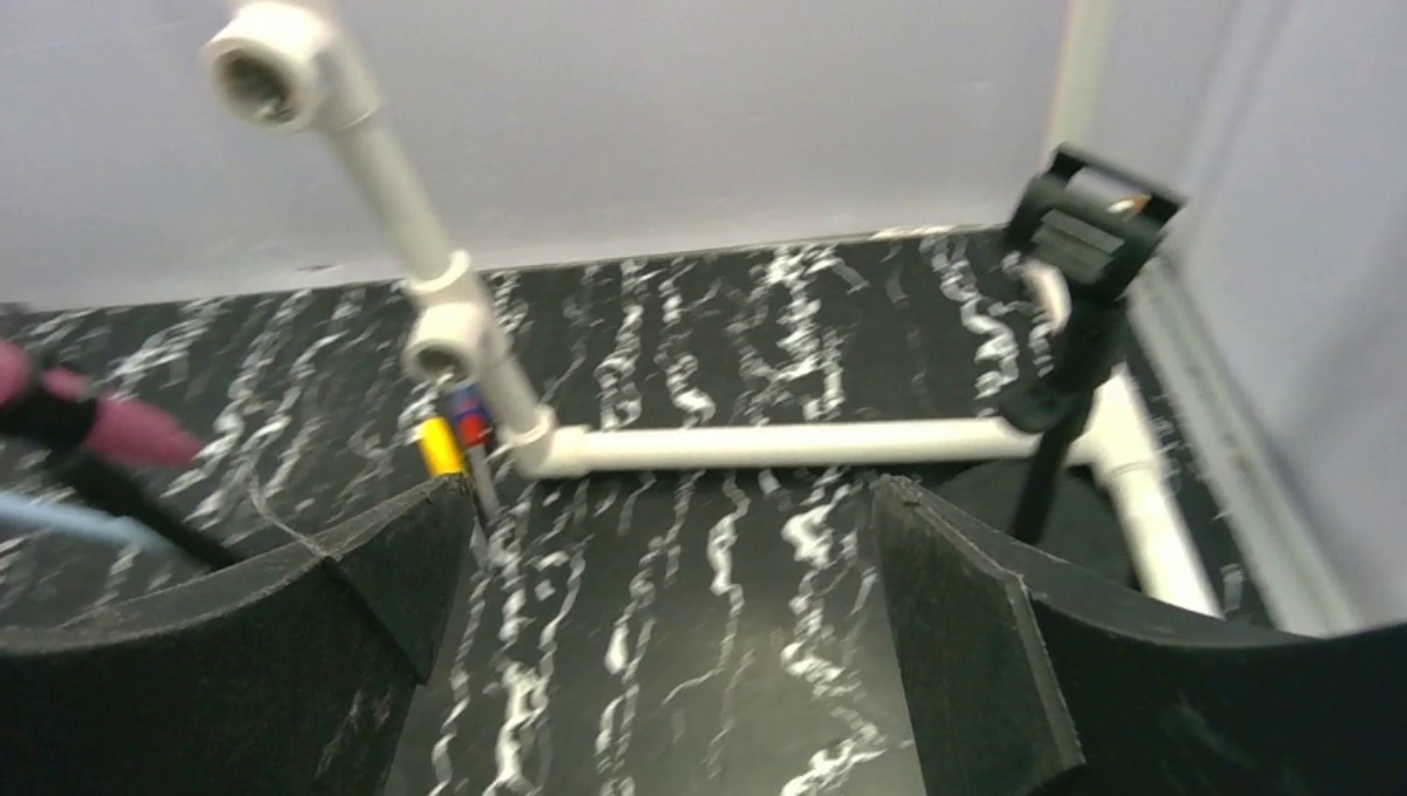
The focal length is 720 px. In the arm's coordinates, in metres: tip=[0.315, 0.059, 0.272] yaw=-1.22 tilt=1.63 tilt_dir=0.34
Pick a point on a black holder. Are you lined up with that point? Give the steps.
Black holder: pixel (1087, 232)
Where the gripper would land, going straight down: below the picture
Offset right in the picture ≈ 0.132 m
Offset up in the picture ≈ 0.114 m
Picture right, in the arm's axes = (cos(yaw), sin(yaw)) = (cos(-1.22), sin(-1.22)) = (0.344, -0.939)
Picture up, in the arm's axes = (-sin(yaw), cos(yaw)) = (0.939, 0.344)
Move = offset right × picture right + offset up × picture up = 0.132 × (0.344, -0.939) + 0.114 × (0.939, 0.344) = (0.152, -0.085) m
New position = tip + move = (0.315, 0.059) + (0.152, -0.085) = (0.467, -0.026) m
Length of the move = √(0.152² + (-0.085)²) = 0.174 m
Lined up (within 0.02 m)? 0.174 ≥ 0.02, so no
